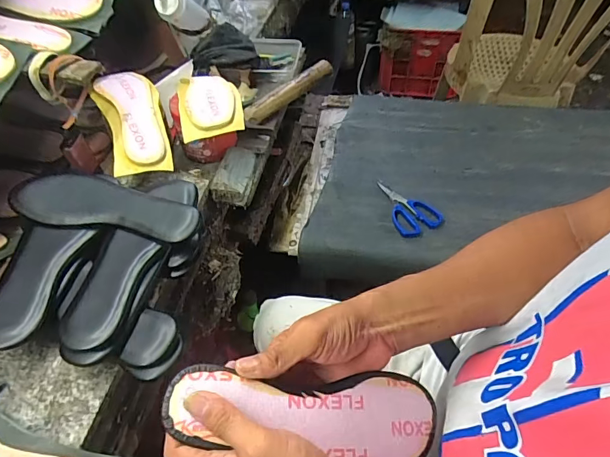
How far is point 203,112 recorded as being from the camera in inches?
24.55

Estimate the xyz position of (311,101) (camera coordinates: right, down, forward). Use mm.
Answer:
(17, -324, 1039)

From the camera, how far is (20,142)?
2.208 ft

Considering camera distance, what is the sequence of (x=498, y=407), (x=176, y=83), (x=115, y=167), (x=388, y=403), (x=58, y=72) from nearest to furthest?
1. (x=498, y=407)
2. (x=388, y=403)
3. (x=58, y=72)
4. (x=115, y=167)
5. (x=176, y=83)

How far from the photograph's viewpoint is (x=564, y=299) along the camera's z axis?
0.33 metres

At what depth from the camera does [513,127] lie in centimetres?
94.8

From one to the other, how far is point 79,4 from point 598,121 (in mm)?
1091

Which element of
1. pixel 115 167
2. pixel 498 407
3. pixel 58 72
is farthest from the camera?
pixel 115 167

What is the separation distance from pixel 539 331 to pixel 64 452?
466 mm

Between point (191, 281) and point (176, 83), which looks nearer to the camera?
point (191, 281)

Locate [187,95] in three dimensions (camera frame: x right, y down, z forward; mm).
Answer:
(-189, -214, 658)

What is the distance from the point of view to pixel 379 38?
65.98 inches

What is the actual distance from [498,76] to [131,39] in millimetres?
1038

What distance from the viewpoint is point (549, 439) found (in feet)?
0.86

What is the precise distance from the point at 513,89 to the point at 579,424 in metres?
1.07

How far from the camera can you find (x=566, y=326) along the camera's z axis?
0.31 m

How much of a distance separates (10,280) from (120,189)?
0.17 meters

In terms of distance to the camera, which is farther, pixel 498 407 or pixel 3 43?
pixel 3 43

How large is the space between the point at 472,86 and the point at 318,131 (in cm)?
56.4

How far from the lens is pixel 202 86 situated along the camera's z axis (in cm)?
67.2

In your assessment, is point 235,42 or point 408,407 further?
point 235,42

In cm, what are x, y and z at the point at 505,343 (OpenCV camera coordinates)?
(19.5, 11.2, 39.8)

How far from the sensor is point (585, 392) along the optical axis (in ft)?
0.79
